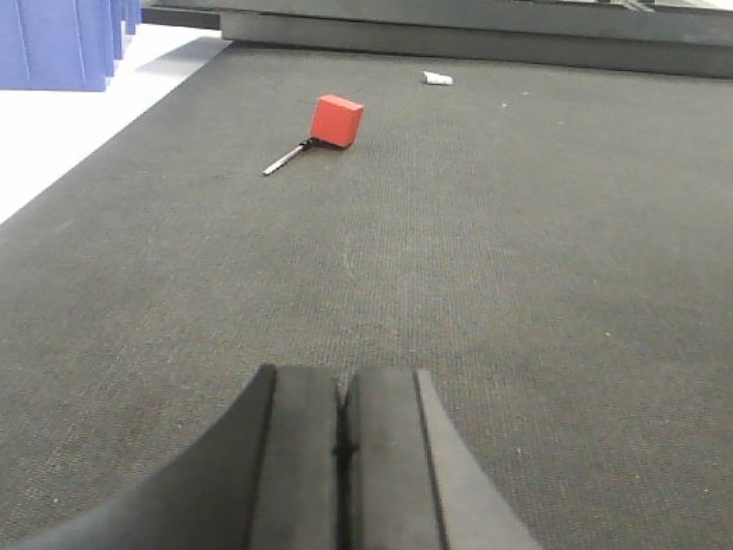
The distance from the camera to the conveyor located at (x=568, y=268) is 17.5in.
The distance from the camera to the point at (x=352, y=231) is 18.6in.
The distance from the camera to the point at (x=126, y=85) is 35.1in.
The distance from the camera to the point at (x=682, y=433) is 12.3in.
